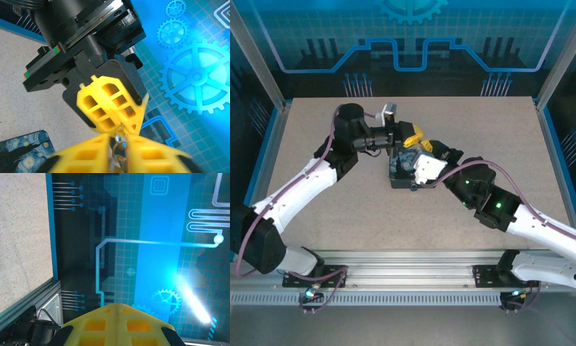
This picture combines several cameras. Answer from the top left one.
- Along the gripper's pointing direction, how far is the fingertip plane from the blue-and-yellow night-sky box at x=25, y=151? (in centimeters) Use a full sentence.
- The along-axis distance from the fingertips to the blue-and-yellow night-sky box at x=25, y=151 works out to 14.4cm.
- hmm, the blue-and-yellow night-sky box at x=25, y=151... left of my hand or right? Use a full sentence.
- To line up with the blue-and-yellow night-sky box at x=25, y=151, the gripper must shift left.
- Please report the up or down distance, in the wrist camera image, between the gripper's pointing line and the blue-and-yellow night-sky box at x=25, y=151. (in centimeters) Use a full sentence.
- In the wrist view, the vertical jog that puts the tool tip in line with the blue-and-yellow night-sky box at x=25, y=151 is 18.7cm down.
